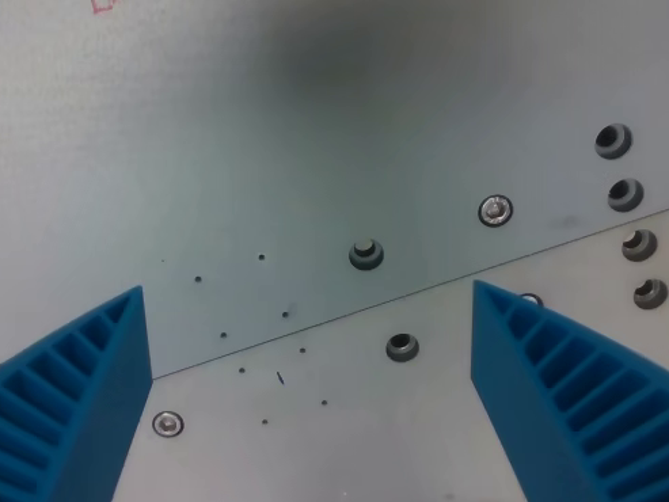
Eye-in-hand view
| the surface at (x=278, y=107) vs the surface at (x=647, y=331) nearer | The surface at (x=278, y=107) |
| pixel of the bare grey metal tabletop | (x=270, y=113) |
